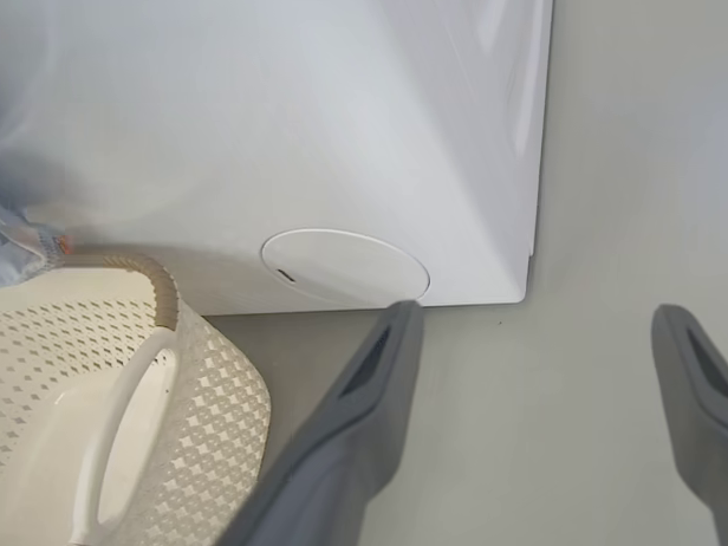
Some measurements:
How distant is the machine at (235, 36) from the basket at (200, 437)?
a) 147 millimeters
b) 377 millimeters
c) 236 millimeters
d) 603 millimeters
c) 236 millimeters

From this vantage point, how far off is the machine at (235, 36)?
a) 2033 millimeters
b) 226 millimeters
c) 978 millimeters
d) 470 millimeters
b) 226 millimeters

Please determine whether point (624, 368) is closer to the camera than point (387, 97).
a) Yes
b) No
b) No

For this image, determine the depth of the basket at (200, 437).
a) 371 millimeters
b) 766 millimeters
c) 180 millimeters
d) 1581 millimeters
a) 371 millimeters

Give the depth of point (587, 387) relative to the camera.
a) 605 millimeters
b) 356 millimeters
b) 356 millimeters

